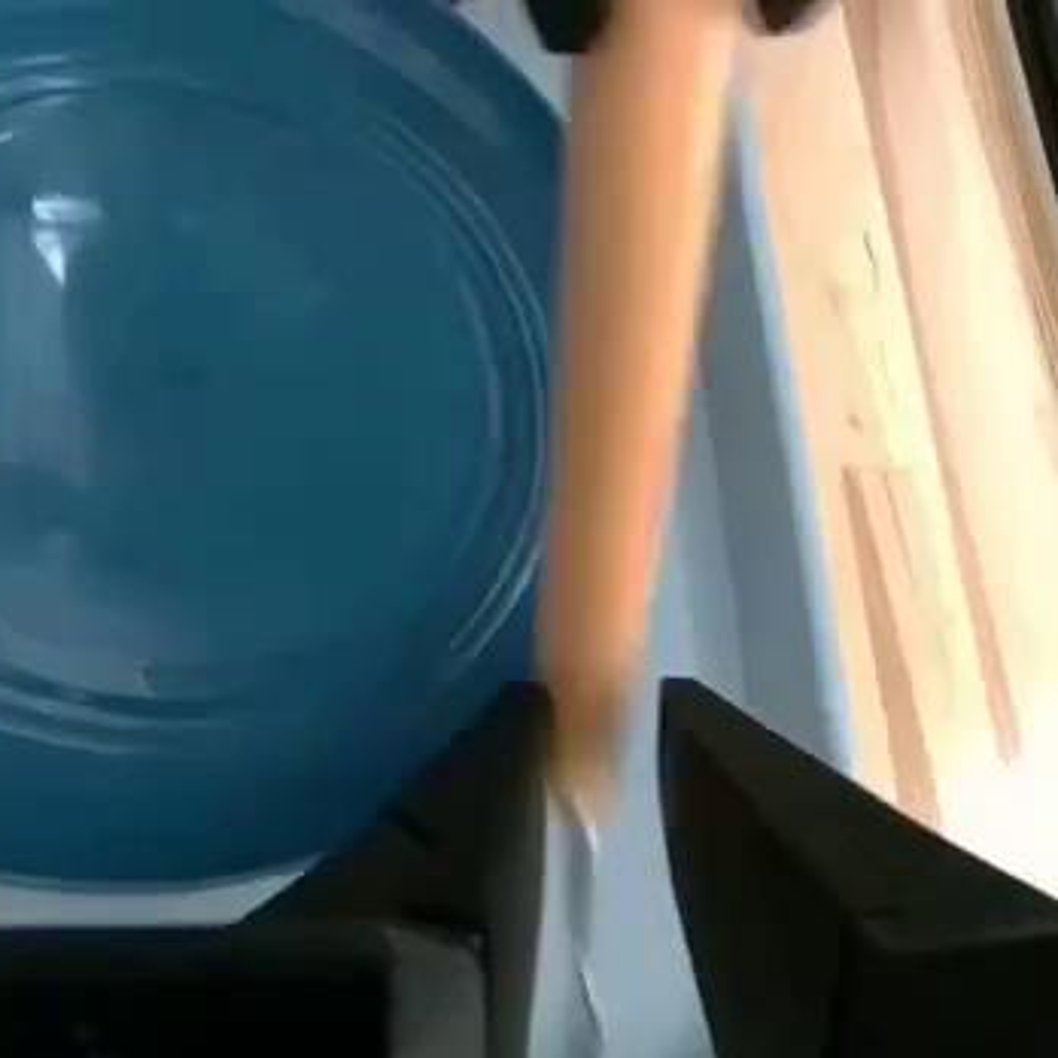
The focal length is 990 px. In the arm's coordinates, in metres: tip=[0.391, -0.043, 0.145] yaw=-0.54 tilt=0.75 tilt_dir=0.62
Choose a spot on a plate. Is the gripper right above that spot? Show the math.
Plate: pixel (47, 427)
Where the gripper would land: (362, 795)
Error right in the image: about -0.080 m
Error up in the image: about 0.080 m
Image right, in the arm's axes = (cos(yaw), sin(yaw)) = (cos(-0.54), sin(-0.54)) = (0.858, -0.514)
Image up, in the arm's axes = (-sin(yaw), cos(yaw)) = (0.514, 0.858)
Move = error right * image right + error up * image up = -0.080 * (0.858, -0.514) + 0.080 * (0.514, 0.858) = (-0.028, 0.110) m
New position = tip + move = (0.391, -0.043) + (-0.028, 0.110) = (0.363, 0.067) m
Length of the move = sqrt((-0.028)^2 + 0.110^2) = 0.114 m
Lined up (within 0.02 m)? 0.114 >= 0.02, so no
